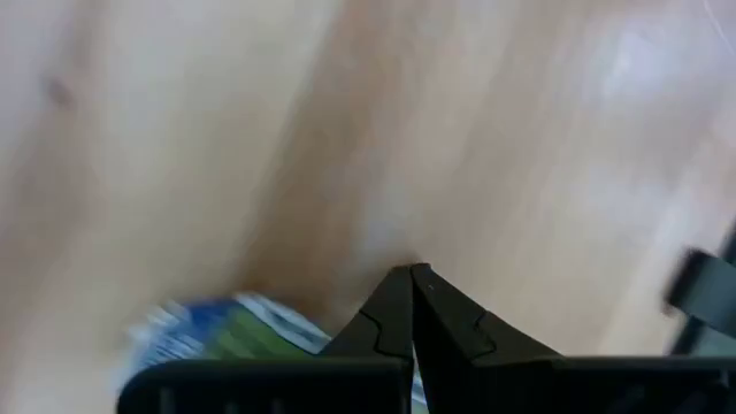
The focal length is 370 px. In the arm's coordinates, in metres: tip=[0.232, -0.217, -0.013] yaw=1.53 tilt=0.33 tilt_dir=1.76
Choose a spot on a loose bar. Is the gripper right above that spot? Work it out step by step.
Loose bar: at (288, 328)
Where the gripper would land: (405, 275)
Offset right in the image ≈ -0.035 m
Offset up in the image ≈ -0.005 m
Image right, in the arm's axes = (cos(yaw), sin(yaw)) = (cos(1.53), sin(1.53)) = (0.041, 0.999)
Image up, in the arm's axes = (-sin(yaw), cos(yaw)) = (-0.999, 0.041)
Move = offset right × image right + offset up × image up = -0.035 × (0.041, 0.999) + (-0.005) × (-0.999, 0.041) = (0.004, -0.035) m
Goal = tip + move = (0.232, -0.217) + (0.004, -0.035) = (0.236, -0.252) m
Distance to move = √(0.004² + (-0.035)²) = 0.035 m
Lined up (within 0.02 m)? 0.035 ≥ 0.02, so no
